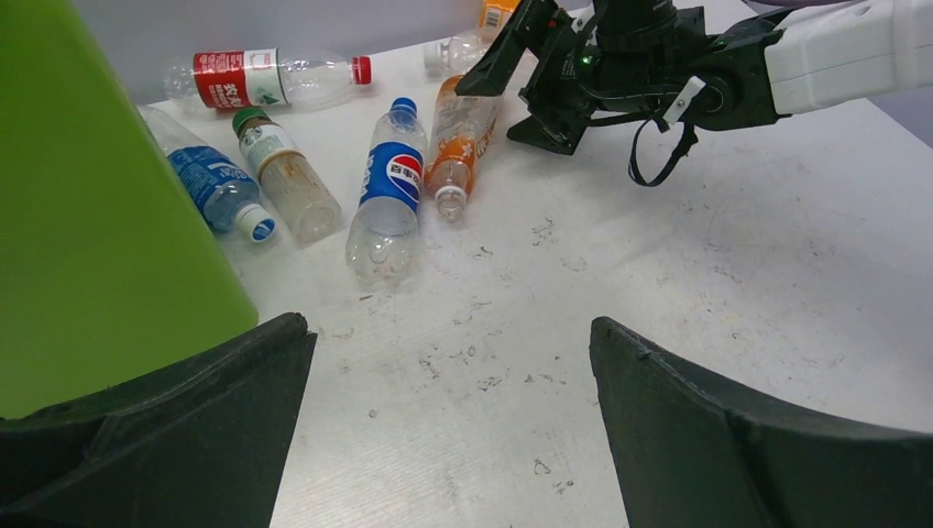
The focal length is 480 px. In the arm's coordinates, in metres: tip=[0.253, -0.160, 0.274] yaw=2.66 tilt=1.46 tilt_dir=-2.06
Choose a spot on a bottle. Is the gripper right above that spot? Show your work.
Bottle: at (289, 180)
Going straight down, the gripper lands at: (439, 476)
Error right in the picture ≈ -0.154 m
Error up in the picture ≈ 0.249 m
Picture right, in the arm's axes = (cos(yaw), sin(yaw)) = (cos(2.66), sin(2.66)) = (-0.886, 0.463)
Picture up, in the arm's axes = (-sin(yaw), cos(yaw)) = (-0.463, -0.886)
Move = error right × picture right + error up × picture up = -0.154 × (-0.886, 0.463) + 0.249 × (-0.463, -0.886) = (0.021, -0.292) m
Goal = tip + move = (0.253, -0.160) + (0.021, -0.292) = (0.274, -0.452) m
Distance to move = √(0.021² + (-0.292)²) = 0.293 m
Lined up (within 0.02 m)? 0.293 ≥ 0.02, so no
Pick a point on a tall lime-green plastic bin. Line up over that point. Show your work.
Tall lime-green plastic bin: at (124, 297)
Going straight down, the gripper lands at: (439, 476)
Error right in the picture ≈ -0.196 m
Error up in the picture ≈ 0.073 m
Picture right, in the arm's axes = (cos(yaw), sin(yaw)) = (cos(2.66), sin(2.66)) = (-0.886, 0.463)
Picture up, in the arm's axes = (-sin(yaw), cos(yaw)) = (-0.463, -0.886)
Move = error right × picture right + error up × picture up = -0.196 × (-0.886, 0.463) + 0.073 × (-0.463, -0.886) = (0.140, -0.155) m
Goal = tip + move = (0.253, -0.160) + (0.140, -0.155) = (0.393, -0.315) m
Distance to move = √(0.140² + (-0.155)²) = 0.209 m
Lined up before moving (within 0.02 m)? 0.209 ≥ 0.02, so no
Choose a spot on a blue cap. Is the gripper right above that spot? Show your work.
Blue cap: at (403, 101)
Going straight down, the gripper lands at: (439, 476)
Error right in the picture ≈ -0.058 m
Error up in the picture ≈ 0.387 m
Picture right, in the arm's axes = (cos(yaw), sin(yaw)) = (cos(2.66), sin(2.66)) = (-0.886, 0.463)
Picture up, in the arm's axes = (-sin(yaw), cos(yaw)) = (-0.463, -0.886)
Move = error right × picture right + error up × picture up = -0.058 × (-0.886, 0.463) + 0.387 × (-0.463, -0.886) = (-0.128, -0.370) m
Goal = tip + move = (0.253, -0.160) + (-0.128, -0.370) = (0.125, -0.530) m
Distance to move = √((-0.128)² + (-0.370)²) = 0.392 m
Lined up (within 0.02 m)? 0.392 ≥ 0.02, so no
